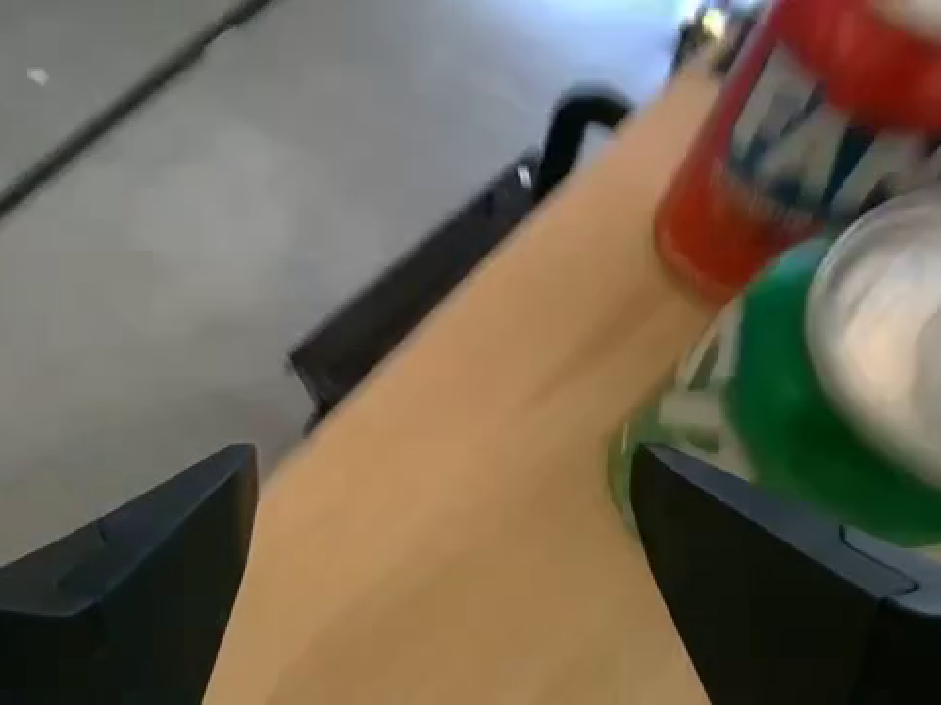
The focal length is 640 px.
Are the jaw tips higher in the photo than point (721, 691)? Yes.
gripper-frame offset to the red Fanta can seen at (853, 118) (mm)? It's 102 millimetres right, 58 millimetres up and 62 millimetres forward in the gripper's frame.
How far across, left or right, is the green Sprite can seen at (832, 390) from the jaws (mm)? Something like 77 millimetres right.
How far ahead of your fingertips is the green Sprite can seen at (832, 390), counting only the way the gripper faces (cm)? 1.6 centimetres in the pointing direction.
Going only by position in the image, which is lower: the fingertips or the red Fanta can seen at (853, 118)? The fingertips are lower in the image.
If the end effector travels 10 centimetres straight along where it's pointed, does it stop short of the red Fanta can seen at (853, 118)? No
